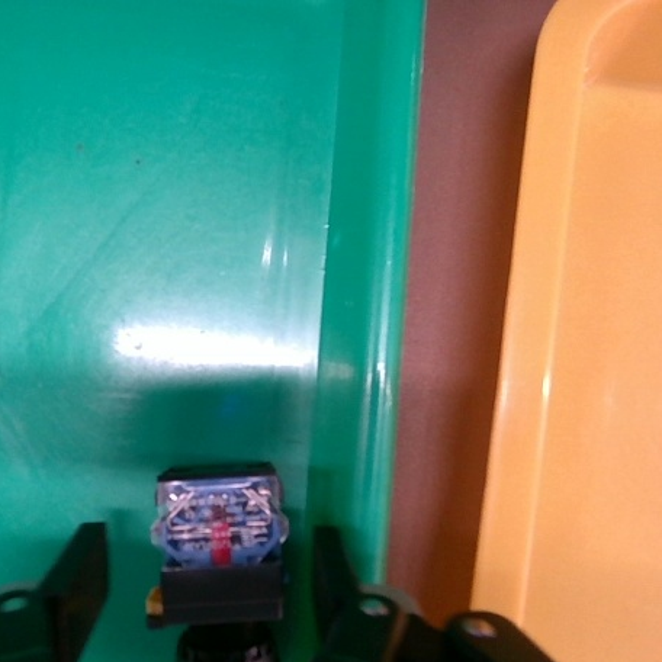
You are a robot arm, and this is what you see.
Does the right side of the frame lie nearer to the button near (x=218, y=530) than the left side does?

No.

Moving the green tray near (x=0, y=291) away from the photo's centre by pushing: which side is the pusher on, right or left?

Right.

